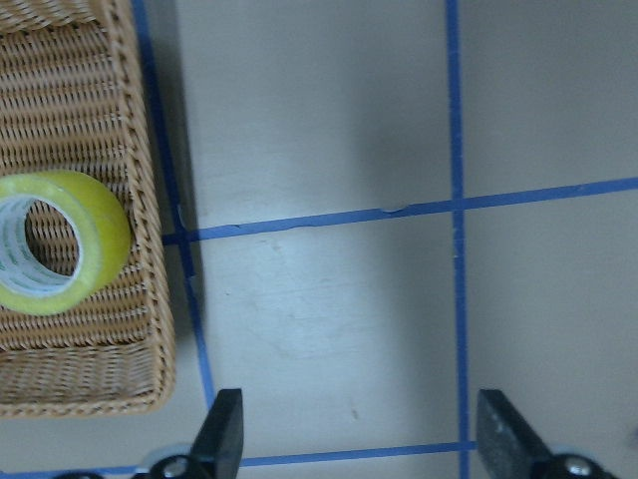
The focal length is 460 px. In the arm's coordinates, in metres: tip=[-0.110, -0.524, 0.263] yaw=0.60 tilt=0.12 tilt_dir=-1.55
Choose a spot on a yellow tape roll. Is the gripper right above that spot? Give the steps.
Yellow tape roll: at (32, 289)
Going straight down, the gripper lands at: (354, 245)
Error right in the image: about -0.266 m
Error up in the image: about -0.028 m
Image right, in the arm's axes = (cos(yaw), sin(yaw)) = (cos(0.60), sin(0.60)) = (0.825, 0.565)
Image up, in the arm's axes = (-sin(yaw), cos(yaw)) = (-0.565, 0.825)
Move = error right * image right + error up * image up = -0.266 * (0.825, 0.565) + (-0.028) * (-0.565, 0.825) = (-0.204, -0.173) m
Goal = tip + move = (-0.110, -0.524) + (-0.204, -0.173) = (-0.314, -0.697) m
Distance to move = sqrt((-0.204)^2 + (-0.173)^2) = 0.267 m
Lined up (within 0.02 m)? 0.267 >= 0.02, so no
